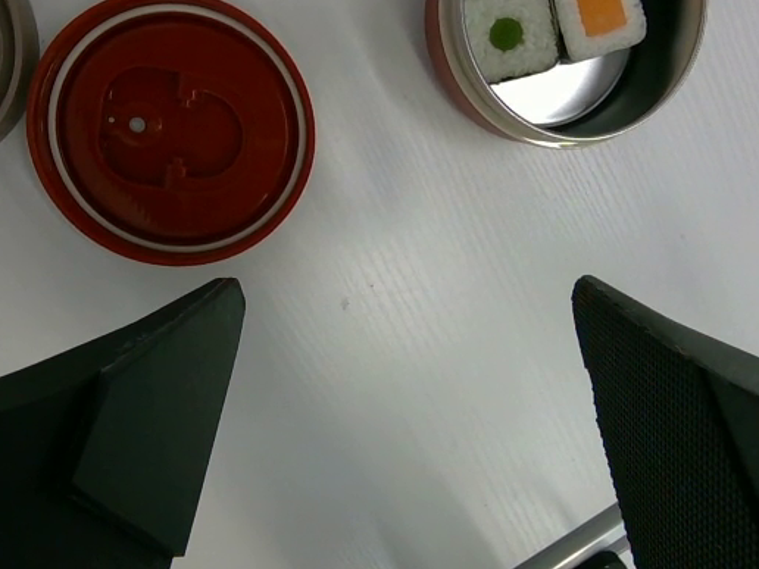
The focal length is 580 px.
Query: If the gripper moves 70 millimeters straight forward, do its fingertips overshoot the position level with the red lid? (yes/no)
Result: No.
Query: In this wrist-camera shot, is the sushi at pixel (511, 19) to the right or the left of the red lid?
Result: Right.
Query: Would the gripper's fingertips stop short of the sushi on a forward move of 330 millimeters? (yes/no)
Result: No.
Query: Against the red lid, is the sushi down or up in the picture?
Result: Up.
